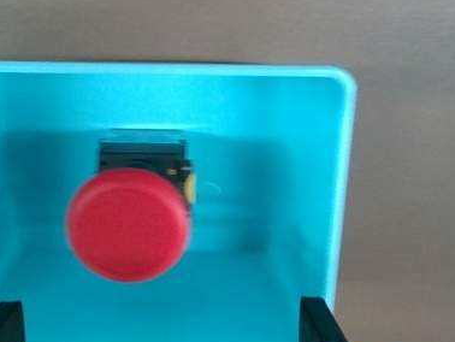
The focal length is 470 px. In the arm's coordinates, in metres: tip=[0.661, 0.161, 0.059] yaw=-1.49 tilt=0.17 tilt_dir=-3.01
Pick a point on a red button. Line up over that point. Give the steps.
Red button: pixel (126, 216)
Spot straight below the gripper: (171, 224)
Offset right in the picture ≈ -0.010 m
Offset up in the picture ≈ 0.042 m
Picture right, in the arm's axes = (cos(yaw), sin(yaw)) = (cos(-1.49), sin(-1.49)) = (0.081, -0.997)
Picture up, in the arm's axes = (-sin(yaw), cos(yaw)) = (0.997, 0.081)
Move = offset right * picture right + offset up * picture up = -0.010 * (0.081, -0.997) + 0.042 * (0.997, 0.081) = (0.041, 0.013) m
Target = tip + move = (0.661, 0.161) + (0.041, 0.013) = (0.702, 0.174) m
Distance to move = sqrt(0.041^2 + 0.013^2) = 0.043 m
Lined up before moving (within 0.02 m)? 0.043 >= 0.02, so no
